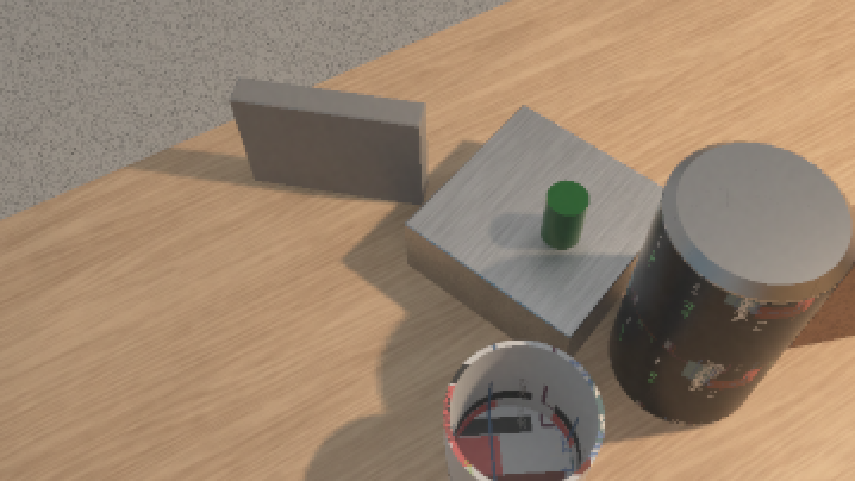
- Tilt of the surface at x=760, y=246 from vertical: 90°
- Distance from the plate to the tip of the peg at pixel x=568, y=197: 2.7 centimeters
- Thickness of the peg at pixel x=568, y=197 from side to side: 1.8 centimeters
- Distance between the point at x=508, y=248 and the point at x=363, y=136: 8.6 centimeters
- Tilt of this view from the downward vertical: 32°
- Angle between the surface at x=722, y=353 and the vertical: 0°
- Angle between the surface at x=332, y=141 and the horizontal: 90°
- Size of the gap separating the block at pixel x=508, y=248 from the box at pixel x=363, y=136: 1.6 centimeters
